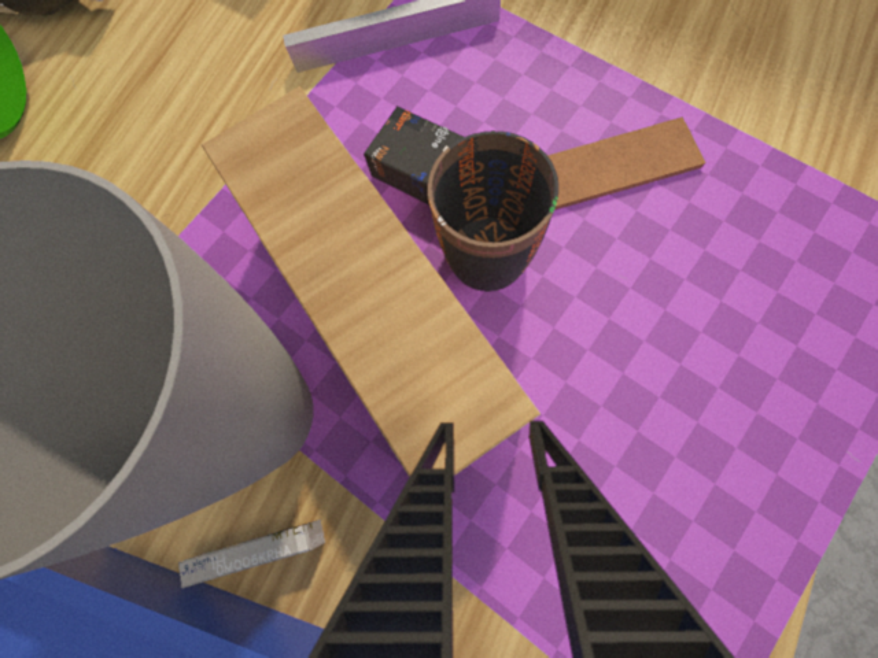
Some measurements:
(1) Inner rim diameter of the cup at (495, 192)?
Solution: Roughly 4.9 centimetres.
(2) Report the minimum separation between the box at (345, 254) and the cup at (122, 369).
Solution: Roughly 1.4 centimetres.
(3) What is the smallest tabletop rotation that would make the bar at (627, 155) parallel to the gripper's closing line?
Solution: Roughly 15°.
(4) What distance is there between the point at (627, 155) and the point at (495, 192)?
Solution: Roughly 8.2 centimetres.
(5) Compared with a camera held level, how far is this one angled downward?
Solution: Roughly 74°.
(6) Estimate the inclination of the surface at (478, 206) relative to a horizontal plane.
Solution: Roughly 82°.
